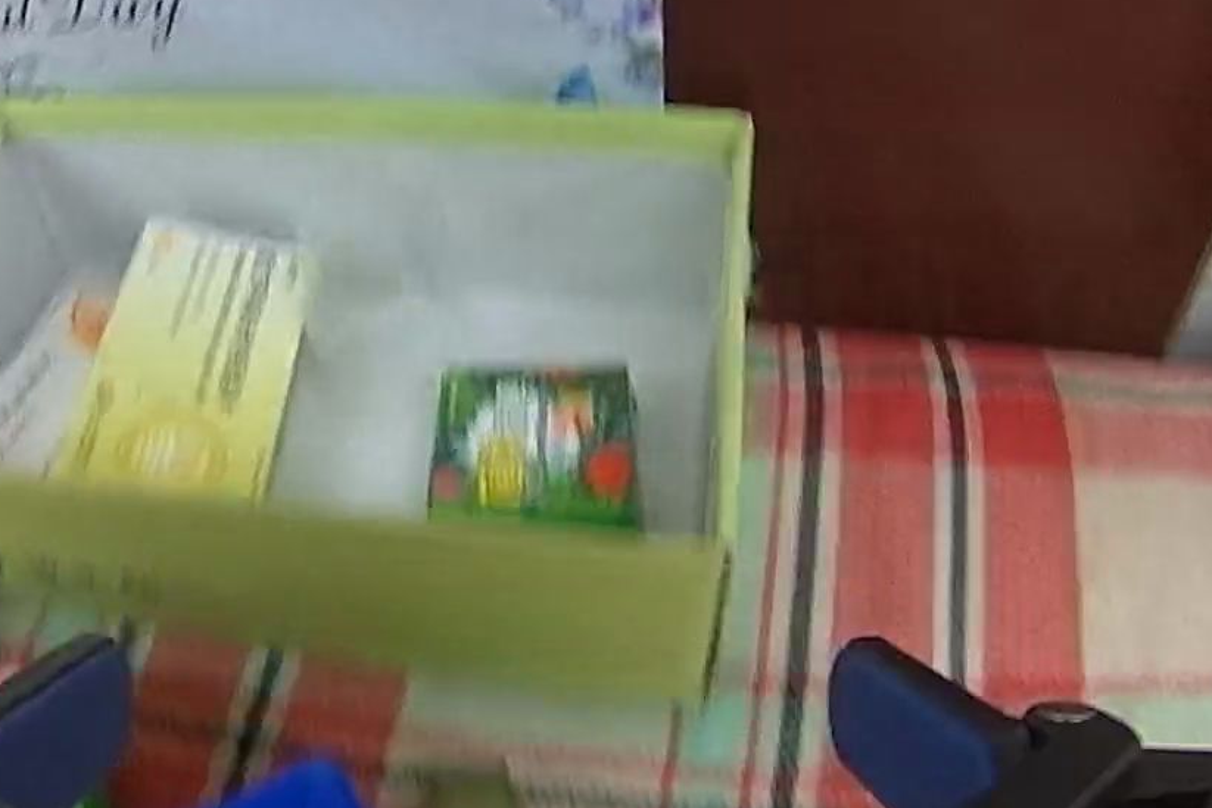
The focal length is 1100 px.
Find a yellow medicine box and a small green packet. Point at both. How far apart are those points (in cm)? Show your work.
Yellow medicine box: pixel (199, 383), depth ≈ 35.2 cm
Small green packet: pixel (538, 448), depth ≈ 33.7 cm
Difference in the image plane ≈ 11.2 cm
Depth difference = 35.2 - 33.7 = 1.5 cm
Straight-line distance = √(difference in the image plane² + depth difference²) = √(11.2² + 1.5²) = 11.3 cm
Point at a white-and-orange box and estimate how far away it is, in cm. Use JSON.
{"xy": [25, 383], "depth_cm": 37.6}
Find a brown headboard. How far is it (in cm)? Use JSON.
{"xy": [988, 0], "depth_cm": 28.9}
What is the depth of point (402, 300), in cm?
40.6
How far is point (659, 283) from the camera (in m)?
0.381
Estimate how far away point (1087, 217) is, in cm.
33.5
